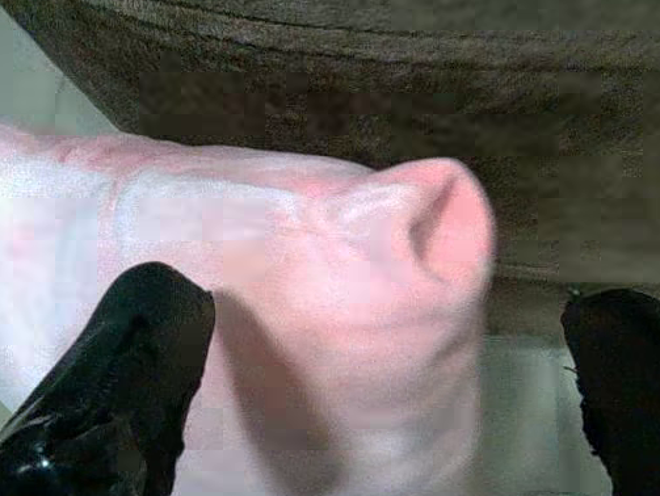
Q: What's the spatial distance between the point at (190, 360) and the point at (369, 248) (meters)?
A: Straight line: 0.043 meters.
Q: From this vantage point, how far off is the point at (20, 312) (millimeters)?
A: The point at (20, 312) sits about 159 millimeters away.
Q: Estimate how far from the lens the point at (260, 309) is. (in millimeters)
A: 119 millimeters, roughly.
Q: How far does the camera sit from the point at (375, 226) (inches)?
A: I'd say 4.4 inches.
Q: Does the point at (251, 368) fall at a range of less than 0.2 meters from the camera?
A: yes
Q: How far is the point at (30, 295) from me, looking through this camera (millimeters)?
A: That's 156 millimeters.
